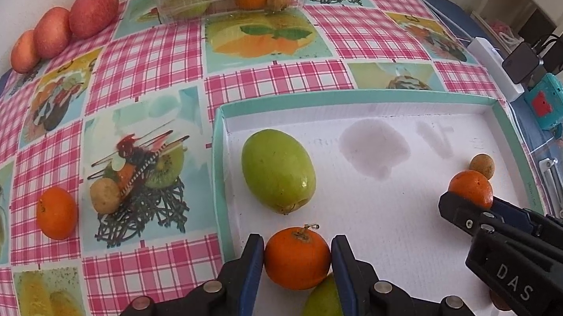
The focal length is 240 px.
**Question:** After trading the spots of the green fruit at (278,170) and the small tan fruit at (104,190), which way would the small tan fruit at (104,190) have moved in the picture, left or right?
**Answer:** Right.

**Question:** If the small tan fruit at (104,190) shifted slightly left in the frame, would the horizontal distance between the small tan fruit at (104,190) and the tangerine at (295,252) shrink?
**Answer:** No.

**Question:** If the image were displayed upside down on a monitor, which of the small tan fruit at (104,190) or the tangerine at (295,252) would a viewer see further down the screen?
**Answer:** The small tan fruit.

